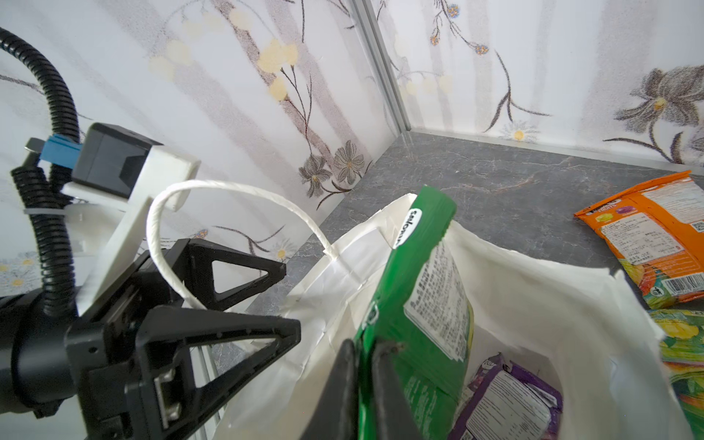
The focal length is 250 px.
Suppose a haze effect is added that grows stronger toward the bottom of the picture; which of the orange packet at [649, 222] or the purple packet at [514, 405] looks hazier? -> the purple packet
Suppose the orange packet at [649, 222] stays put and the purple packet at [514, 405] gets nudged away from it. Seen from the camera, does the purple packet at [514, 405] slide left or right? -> left
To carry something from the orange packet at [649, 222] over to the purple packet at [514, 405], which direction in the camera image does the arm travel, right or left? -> left
